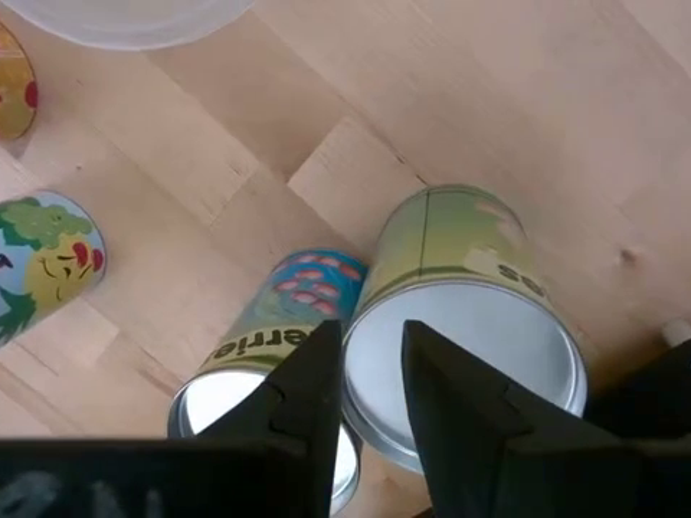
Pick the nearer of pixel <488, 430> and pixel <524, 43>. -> Pixel <488, 430>.
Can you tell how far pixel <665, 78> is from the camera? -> About 17 cm.
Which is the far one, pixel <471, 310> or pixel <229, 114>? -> Pixel <229, 114>.
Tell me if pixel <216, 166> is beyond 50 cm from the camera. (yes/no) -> No.
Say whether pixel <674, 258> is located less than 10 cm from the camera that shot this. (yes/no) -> No.
